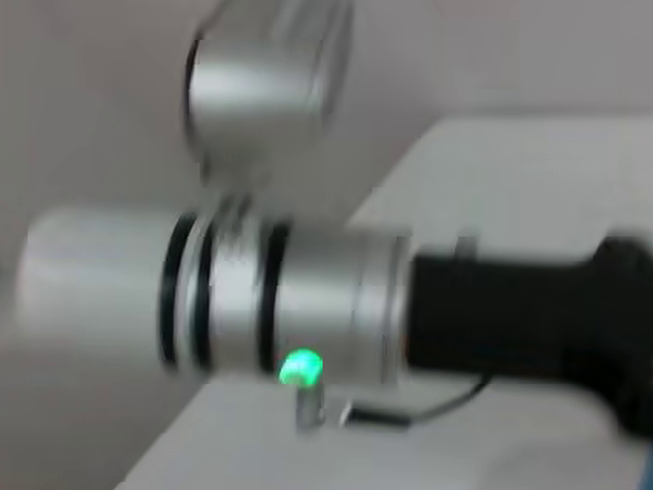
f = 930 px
> Camera-wise, pixel (232, 384) or pixel (626, 19), which is closer?
A: pixel (626, 19)
B: pixel (232, 384)
A
> Give an estimate of the distance between pixel (569, 318) and pixel (386, 406).
A: 4.1cm
B: 29.8cm
C: 7.9cm
D: 15.4cm
B
> how far away is pixel (386, 406) from the camera in this shot
A: 38.7cm
B: 60.7cm
B
> Is pixel (472, 464) less than 80cm away from where the picture was taken?
A: No
B: Yes
B
> What is the depth separation between pixel (590, 128) and pixel (29, 452), the farther of the two?
A: 22.3cm
B: 34.9cm
B
> Could you estimate how far pixel (569, 318) is from the camera?
A: 18.6cm
B: 32.3cm
C: 56.2cm
D: 10.7cm
B
